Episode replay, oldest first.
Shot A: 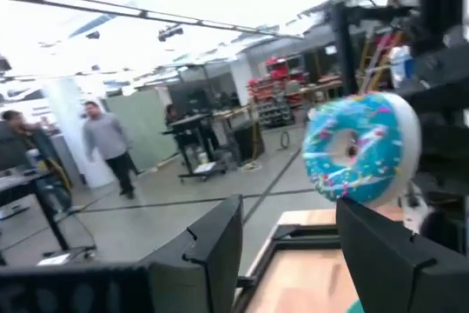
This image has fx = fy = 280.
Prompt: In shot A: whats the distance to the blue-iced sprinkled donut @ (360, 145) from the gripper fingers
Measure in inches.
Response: About 1.3 in

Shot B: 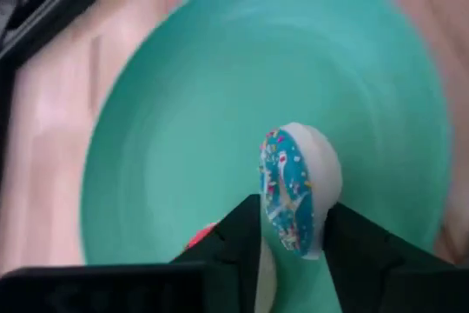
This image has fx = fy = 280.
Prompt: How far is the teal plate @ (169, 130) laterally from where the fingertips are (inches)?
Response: 3.0 in to the left

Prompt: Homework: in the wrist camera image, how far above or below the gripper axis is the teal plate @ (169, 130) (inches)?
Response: 0.4 in up

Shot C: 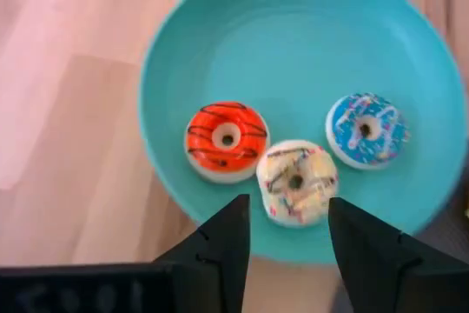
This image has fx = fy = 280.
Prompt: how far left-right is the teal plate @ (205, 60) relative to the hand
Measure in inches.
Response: 2.2 in to the left

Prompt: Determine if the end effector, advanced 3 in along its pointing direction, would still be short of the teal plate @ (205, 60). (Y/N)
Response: Y

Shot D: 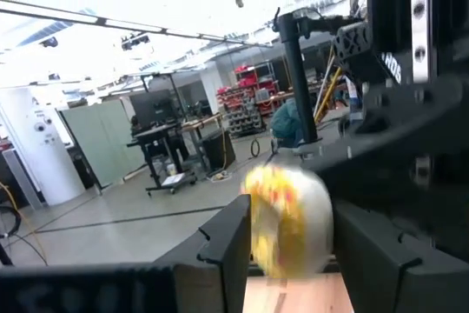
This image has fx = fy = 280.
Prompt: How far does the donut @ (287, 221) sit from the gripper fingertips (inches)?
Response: About 0.6 in

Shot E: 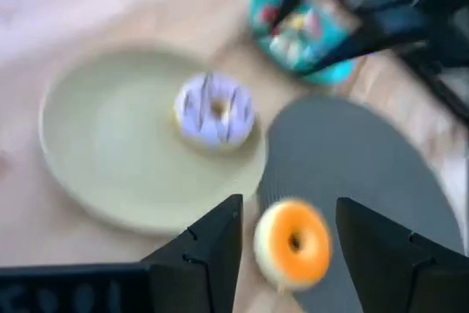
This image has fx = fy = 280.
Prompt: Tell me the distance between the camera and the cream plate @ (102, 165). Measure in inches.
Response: About 9.5 in

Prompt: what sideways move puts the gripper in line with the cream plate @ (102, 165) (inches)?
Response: 6.1 in to the left

